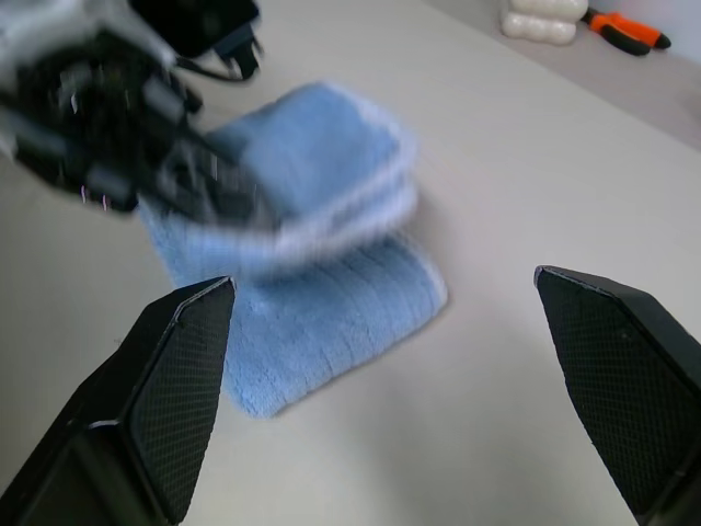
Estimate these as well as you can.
camera depth of point [389, 300] = 22.7 cm.
point [185, 106] z distance from camera = 17.4 cm.
d_depth(point [252, 392], point [647, 472]) = 13.1 cm.
point [148, 49] depth value = 16.2 cm.
point [186, 377] depth from viewpoint = 7.2 cm.
point [579, 38] z distance from camera = 53.4 cm.
direct distance point [389, 300]–point [579, 38] = 50.6 cm.
